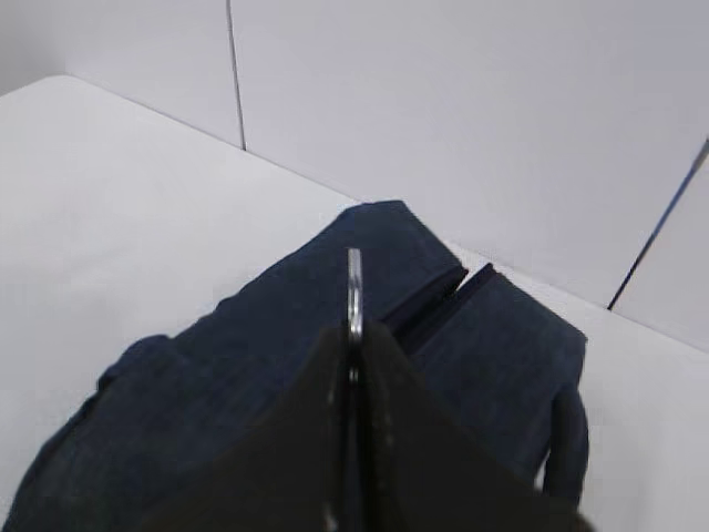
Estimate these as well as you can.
The distance from the pale panelled wall located at (443, 111) to the spot at pixel (208, 495) is 0.39 m.
Looking through the camera, the pale panelled wall located at (443, 111) is about 0.42 m away.
The segment joining the spot at pixel (155, 52) and the spot at pixel (629, 128) has a length of 0.45 m.
The spot at pixel (669, 296) sits 0.42 m from the camera.
The segment joining the spot at pixel (213, 94) and the spot at pixel (563, 39) has a length of 0.35 m.
The range from the camera to the spot at pixel (213, 94) is 0.56 m.
